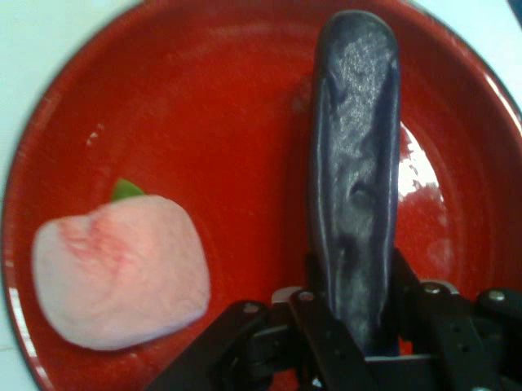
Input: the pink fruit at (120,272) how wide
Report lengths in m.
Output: Maybe 0.069 m.
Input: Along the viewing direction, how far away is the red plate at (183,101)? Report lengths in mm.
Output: The camera is 257 mm from the red plate at (183,101).
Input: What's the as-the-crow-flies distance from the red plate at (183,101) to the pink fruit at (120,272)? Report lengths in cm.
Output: approx 10.8 cm
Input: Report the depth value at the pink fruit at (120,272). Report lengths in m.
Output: 0.184 m, roughly.
